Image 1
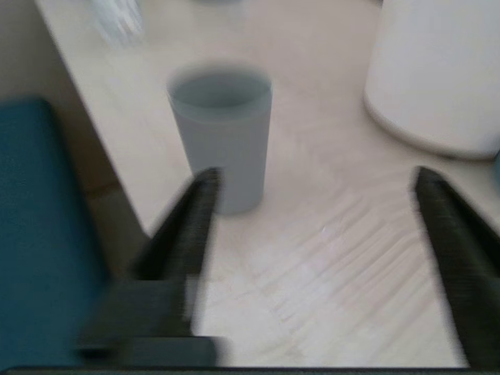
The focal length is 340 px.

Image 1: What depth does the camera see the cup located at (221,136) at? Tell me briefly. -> Depth: 24.9 cm.
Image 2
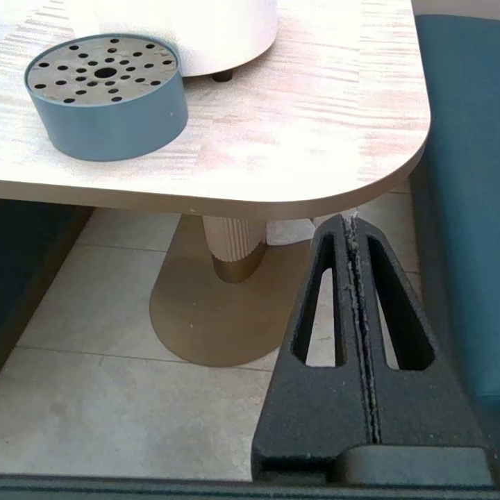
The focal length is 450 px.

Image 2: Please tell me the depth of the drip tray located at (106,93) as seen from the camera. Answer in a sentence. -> It's roughly 34.1 cm from the lens.
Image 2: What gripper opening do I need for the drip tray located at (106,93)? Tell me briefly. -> 11.2 cm or so.
